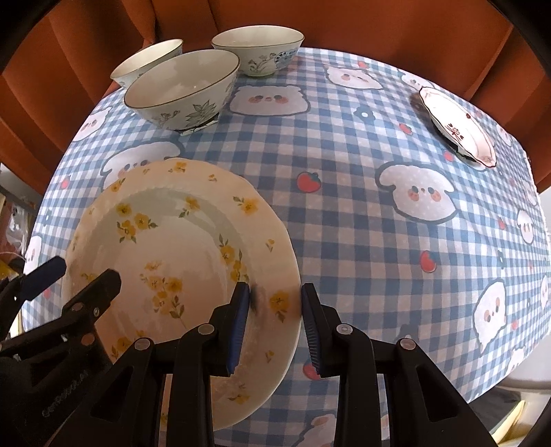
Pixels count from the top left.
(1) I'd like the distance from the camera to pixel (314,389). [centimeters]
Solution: 13.5 cm
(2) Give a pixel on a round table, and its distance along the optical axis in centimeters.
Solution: (379,241), 17.4 cm
